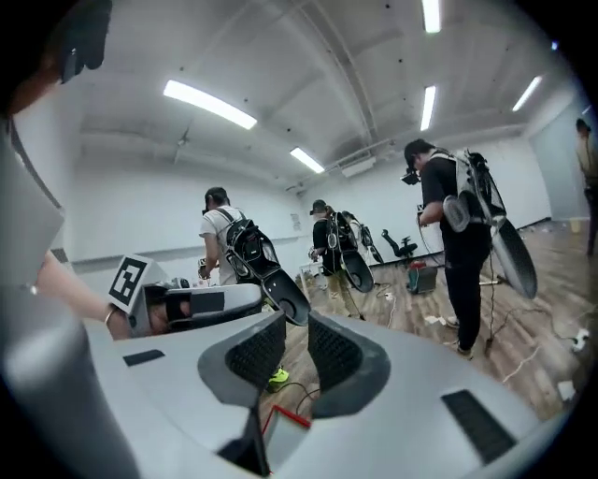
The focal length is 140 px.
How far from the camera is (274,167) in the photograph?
3.411 meters

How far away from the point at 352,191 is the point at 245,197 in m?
3.016

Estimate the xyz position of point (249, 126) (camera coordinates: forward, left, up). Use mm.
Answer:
(1592, 666, 1606)

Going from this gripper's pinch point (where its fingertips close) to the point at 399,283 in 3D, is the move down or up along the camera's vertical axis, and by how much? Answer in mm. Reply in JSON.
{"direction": "down", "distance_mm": 679}

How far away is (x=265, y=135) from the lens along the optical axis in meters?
2.337

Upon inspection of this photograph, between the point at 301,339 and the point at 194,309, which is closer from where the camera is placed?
the point at 194,309

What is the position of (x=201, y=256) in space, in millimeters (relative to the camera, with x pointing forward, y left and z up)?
(2145, 1647, -242)

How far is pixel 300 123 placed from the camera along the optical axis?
2288 millimetres

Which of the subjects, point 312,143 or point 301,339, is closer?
point 301,339

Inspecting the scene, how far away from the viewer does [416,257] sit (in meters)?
3.090

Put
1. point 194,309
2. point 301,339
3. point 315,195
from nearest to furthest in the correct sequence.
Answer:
point 194,309, point 301,339, point 315,195

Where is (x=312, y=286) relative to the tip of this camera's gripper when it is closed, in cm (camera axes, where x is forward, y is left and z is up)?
(347.0, -38.4, -109.2)

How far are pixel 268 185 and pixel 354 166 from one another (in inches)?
94.68

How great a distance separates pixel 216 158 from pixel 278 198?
6.645 feet

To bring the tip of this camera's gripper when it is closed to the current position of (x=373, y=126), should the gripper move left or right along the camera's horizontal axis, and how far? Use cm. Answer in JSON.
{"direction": "right", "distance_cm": 174.0}

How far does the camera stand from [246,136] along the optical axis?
7.259 feet

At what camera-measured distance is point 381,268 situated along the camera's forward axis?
3405mm

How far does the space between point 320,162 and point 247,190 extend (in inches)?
86.01

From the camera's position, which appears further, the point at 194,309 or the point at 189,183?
the point at 189,183

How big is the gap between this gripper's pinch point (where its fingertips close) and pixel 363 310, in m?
2.077

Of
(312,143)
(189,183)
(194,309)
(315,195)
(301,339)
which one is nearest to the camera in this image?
(194,309)

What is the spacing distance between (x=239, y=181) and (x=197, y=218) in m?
1.401

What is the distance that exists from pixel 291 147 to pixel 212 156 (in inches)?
66.04

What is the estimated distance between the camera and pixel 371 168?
3.567 meters

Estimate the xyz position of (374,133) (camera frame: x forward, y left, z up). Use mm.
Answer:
(2750, -1886, 2705)

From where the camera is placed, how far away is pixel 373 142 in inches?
118.33

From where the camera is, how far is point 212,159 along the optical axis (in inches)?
91.88
